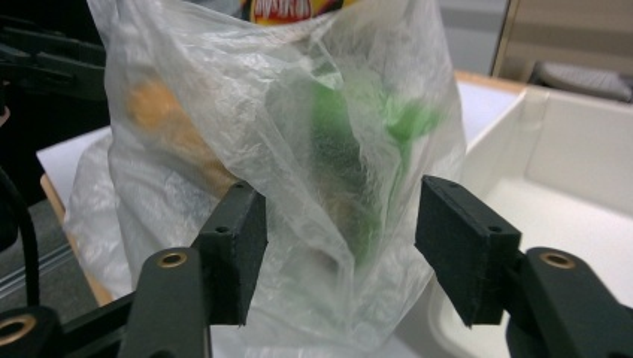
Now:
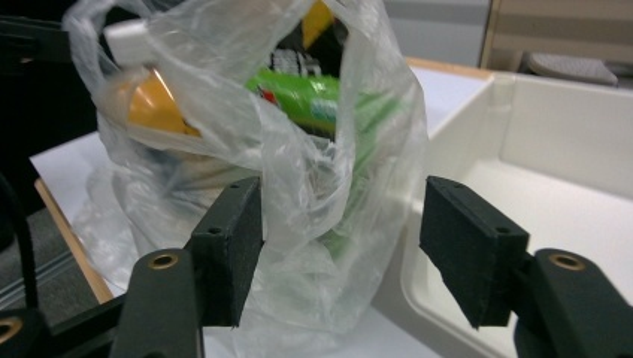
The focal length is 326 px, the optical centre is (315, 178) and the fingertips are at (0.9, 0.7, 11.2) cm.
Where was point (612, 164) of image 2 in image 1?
out of view
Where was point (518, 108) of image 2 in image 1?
[548, 126]
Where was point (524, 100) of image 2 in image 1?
[555, 119]
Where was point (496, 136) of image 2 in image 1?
[523, 154]
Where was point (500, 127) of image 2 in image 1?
[529, 145]
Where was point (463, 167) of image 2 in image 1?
[489, 185]
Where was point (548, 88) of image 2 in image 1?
[580, 107]
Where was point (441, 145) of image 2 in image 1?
[470, 163]
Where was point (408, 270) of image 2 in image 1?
[437, 301]
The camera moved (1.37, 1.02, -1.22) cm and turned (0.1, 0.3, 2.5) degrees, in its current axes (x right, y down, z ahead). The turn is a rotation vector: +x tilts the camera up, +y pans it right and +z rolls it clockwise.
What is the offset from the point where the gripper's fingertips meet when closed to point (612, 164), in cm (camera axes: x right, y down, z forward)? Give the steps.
In image 1: out of view, so can't triangulate
Estimated depth: about 25.4 cm
Right of the camera: about 23.4 cm
Down from the camera: about -1.1 cm
Offset = (right, down, depth) - fingertips = (23.4, -1.1, 25.4) - (0.9, 0.7, 11.2) = (22.5, -1.8, 14.2) cm
Between the fingers? no
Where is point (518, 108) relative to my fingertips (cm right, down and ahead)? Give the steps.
In image 1: (548, 126)
Lens distortion: small
With the camera's turn undone = (548, 126) rotated by (-0.1, -0.3, -2.5) degrees = (543, 117)
Shift in x = 543 - 518 = 25 px
Pixels from centre = 543 - 315 = 228 px
Depth = (focal length * move right - pixels from centre * move ahead) / shift = (326 * 1.37 - 228 * (-1.22)) / 25 = (446.62 - (-278.16)) / 25 = 724.78 / 25 = 29.0 cm
Right of the camera: about 18.2 cm
Down from the camera: about -6.4 cm
Offset = (right, down, depth) - fingertips = (18.2, -6.4, 29.0) - (0.9, 0.7, 11.2) = (17.3, -7.1, 17.8) cm
Between the fingers? no
